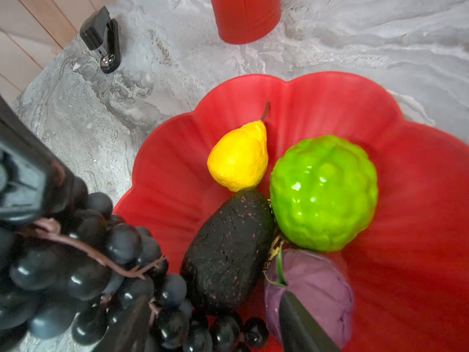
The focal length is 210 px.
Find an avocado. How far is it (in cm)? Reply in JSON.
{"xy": [226, 254], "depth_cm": 13.6}
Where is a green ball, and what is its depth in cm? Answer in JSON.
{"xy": [323, 179], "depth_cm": 11.9}
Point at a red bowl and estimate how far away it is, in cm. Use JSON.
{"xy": [440, 322], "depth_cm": 11.2}
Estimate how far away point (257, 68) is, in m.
0.269
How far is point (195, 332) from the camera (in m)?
0.121
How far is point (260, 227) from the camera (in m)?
0.145
